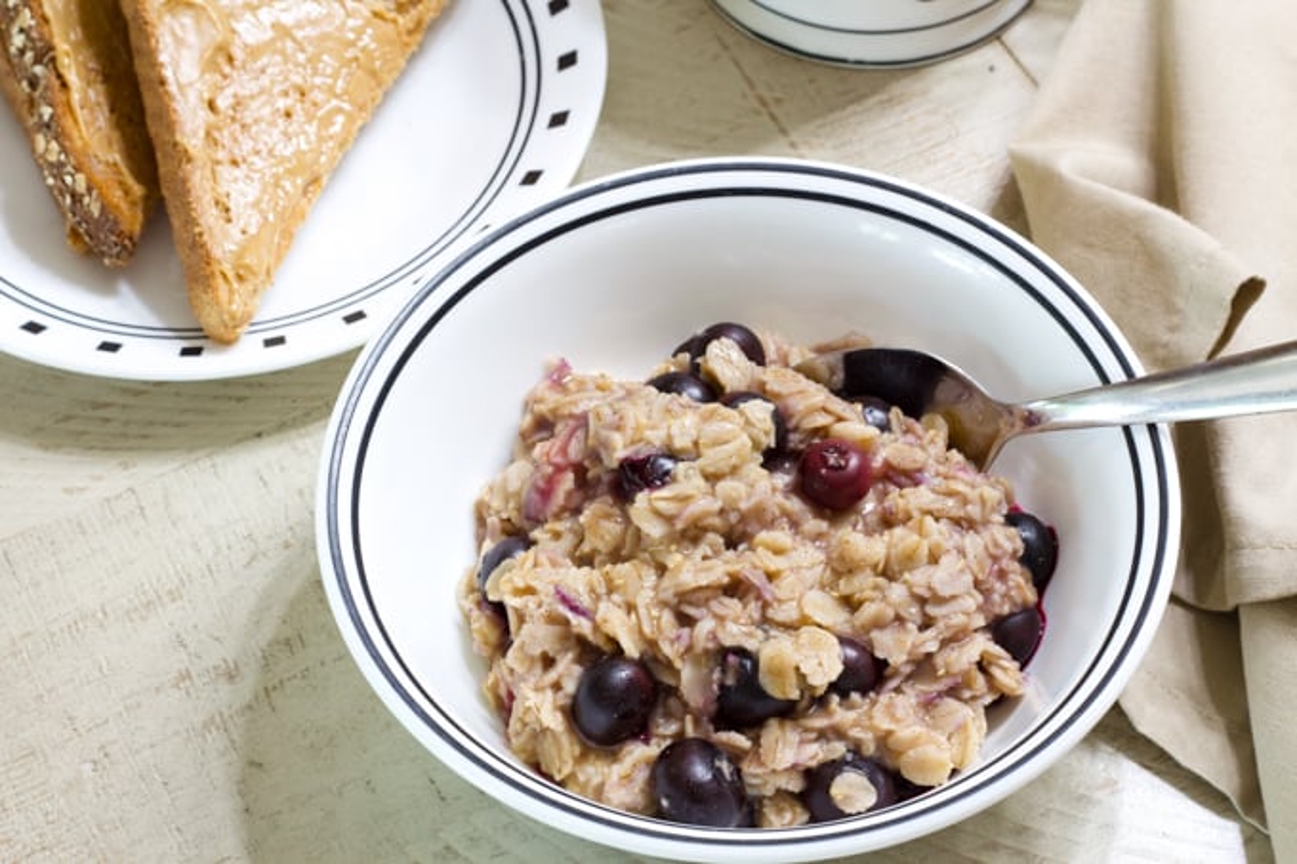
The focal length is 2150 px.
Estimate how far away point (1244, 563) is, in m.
0.445
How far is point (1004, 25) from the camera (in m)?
0.582
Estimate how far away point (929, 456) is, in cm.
43.3
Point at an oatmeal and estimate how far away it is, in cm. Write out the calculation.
Pixel: (746, 588)
Edge pixels: (483, 542), (1032, 639)
Span in the image = √((1032 - 483)² + (639 - 542)²) = 558 px
Physical span ≈ 10.6 cm
Depth = focal length × physical span / span in the image = 2150 × 10.6 / 558 = 40.8 cm
